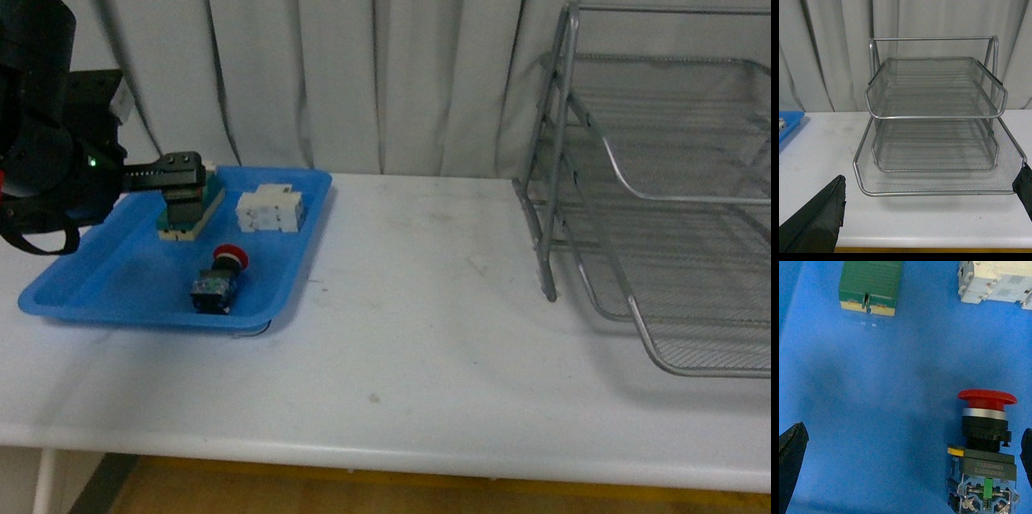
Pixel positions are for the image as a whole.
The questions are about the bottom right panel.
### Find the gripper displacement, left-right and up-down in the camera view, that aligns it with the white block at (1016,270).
0.085 metres to the right; 0.037 metres up

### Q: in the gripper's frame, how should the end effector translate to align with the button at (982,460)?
0.048 metres to the right; 0.054 metres down

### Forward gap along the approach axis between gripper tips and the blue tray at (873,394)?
About 0.086 metres

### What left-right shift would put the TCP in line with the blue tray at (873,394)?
0.018 metres to the left

